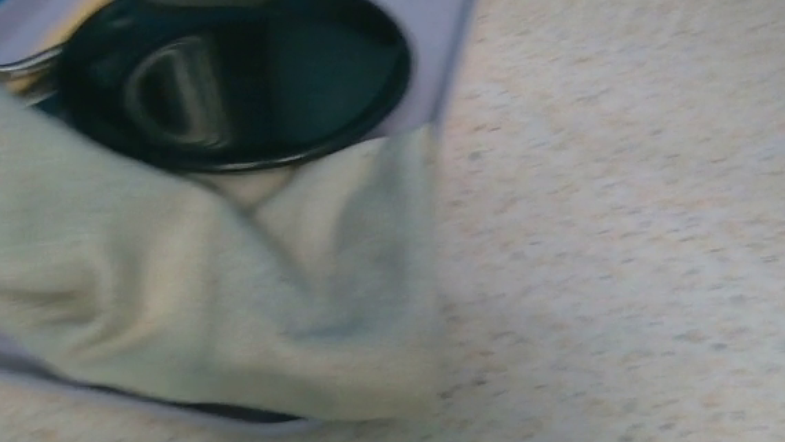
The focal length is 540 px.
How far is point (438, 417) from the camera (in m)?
0.179
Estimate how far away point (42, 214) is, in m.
0.162
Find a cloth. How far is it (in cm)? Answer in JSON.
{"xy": [236, 314], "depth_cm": 15.7}
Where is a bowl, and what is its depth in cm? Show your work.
Position in the image: (236, 72)
Opposite edges: (57, 90), (409, 51)
Span in pixels = sqrt((409 - 57)^2 + (90 - 51)^2) = 354 px
Actual span ≈ 14.6 cm
Distance from the camera = focal length * actual span / span in pixels = 540 * 14.6 / 354 = 22.3 cm
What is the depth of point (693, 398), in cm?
19.1
